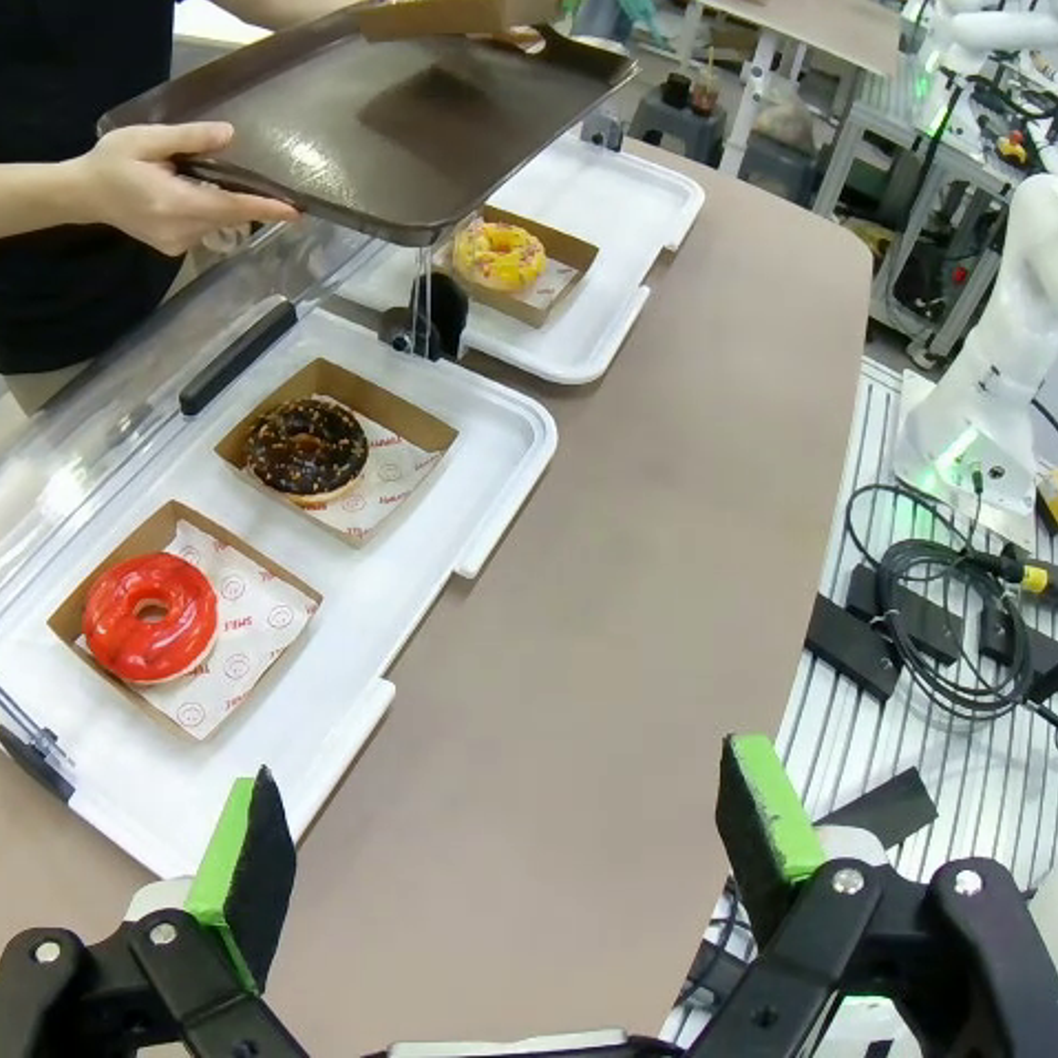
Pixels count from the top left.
I'd like to know the width of the chocolate donut at (305,449). Use centimetres. No need to be exact. Just the number.
Answer:
10
Give the 3D distance separating the white display tray at (456,515) and the yellow donut at (500,255). Use centimetres. No need to be exact. Just the number.
Answer:
32
The yellow donut at (500,255) vs the chocolate donut at (305,449), which is nearer the lens?
Answer:
chocolate donut
Order the red-glazed donut at (149,615) and the white display tray by distance to the camera: which is closest?
Answer:
red-glazed donut
At what distance from the camera does the brown table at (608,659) appear? Use centimetres. No need to be exact. Just the number.
Answer:
55
